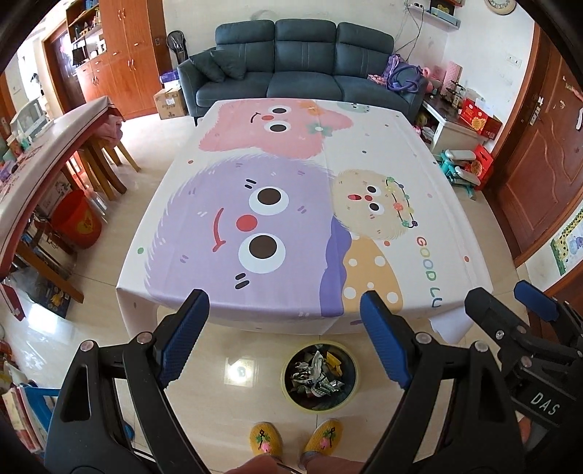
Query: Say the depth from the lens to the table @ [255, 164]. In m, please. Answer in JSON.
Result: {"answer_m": 0.454}
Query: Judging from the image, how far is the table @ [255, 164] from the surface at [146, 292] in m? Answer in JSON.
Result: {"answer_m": 0.323}
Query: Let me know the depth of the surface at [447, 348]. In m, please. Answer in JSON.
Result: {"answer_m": 0.062}
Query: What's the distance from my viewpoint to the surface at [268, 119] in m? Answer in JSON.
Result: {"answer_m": 0.582}
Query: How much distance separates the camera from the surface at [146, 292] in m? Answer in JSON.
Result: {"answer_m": 0.286}
